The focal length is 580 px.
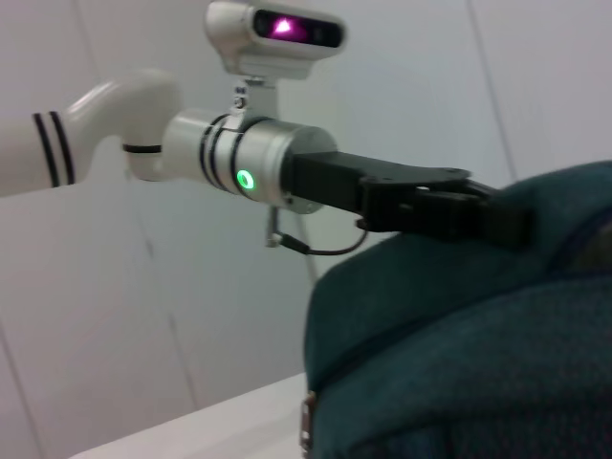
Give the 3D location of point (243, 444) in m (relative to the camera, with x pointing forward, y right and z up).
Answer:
(0.537, -0.064, -0.196)

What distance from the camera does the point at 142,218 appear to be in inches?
53.17

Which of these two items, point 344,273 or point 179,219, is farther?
point 179,219

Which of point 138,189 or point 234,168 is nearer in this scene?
point 234,168

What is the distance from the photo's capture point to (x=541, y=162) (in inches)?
24.93

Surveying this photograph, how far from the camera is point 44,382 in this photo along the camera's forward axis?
132.4cm

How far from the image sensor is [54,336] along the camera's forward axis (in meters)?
1.325

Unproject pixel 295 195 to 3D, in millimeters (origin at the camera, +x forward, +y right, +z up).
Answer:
(356, -11, 22)

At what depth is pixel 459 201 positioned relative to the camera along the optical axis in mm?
253

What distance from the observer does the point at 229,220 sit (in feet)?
4.589

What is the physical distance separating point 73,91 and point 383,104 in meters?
0.770

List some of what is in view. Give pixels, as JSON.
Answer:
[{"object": "bag", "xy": [478, 363]}]

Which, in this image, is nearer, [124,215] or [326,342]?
[326,342]

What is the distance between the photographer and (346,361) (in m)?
0.229

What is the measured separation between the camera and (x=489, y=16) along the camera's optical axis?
63.8 centimetres

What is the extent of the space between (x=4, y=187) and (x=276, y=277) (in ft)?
3.416

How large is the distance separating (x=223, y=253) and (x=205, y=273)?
0.065m

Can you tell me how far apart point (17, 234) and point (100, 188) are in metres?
0.203
